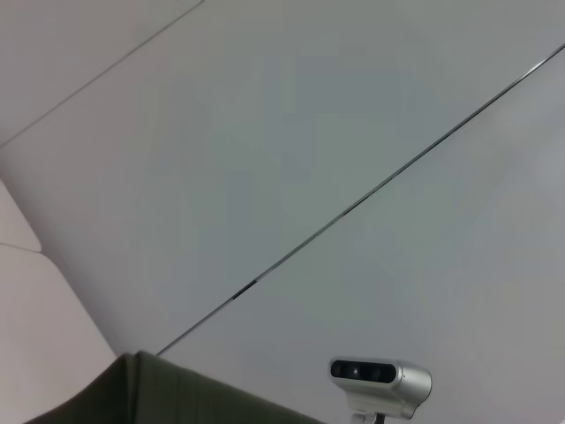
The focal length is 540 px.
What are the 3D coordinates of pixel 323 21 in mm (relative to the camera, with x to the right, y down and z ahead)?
(70, -291, 810)

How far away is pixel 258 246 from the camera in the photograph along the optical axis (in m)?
0.765

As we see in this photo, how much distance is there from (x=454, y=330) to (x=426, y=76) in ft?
1.186

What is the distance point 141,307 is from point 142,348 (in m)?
0.056

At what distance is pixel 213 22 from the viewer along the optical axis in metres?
0.824

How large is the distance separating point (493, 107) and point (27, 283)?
2.139 ft

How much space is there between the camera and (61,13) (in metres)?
0.841

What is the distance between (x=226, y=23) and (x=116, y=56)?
175mm

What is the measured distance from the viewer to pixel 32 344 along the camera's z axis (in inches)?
21.11

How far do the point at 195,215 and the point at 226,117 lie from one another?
0.153 metres

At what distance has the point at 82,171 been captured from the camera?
0.801 m

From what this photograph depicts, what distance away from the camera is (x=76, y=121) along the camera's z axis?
2.673 feet

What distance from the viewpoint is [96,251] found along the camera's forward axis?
2.556ft

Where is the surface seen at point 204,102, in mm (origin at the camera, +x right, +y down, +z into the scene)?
(-108, -169, 805)

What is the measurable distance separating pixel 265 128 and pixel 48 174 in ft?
1.075

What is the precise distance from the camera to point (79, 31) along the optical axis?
835mm

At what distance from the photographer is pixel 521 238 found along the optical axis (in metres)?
0.737

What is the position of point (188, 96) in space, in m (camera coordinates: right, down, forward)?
(-0.132, -0.179, 0.808)
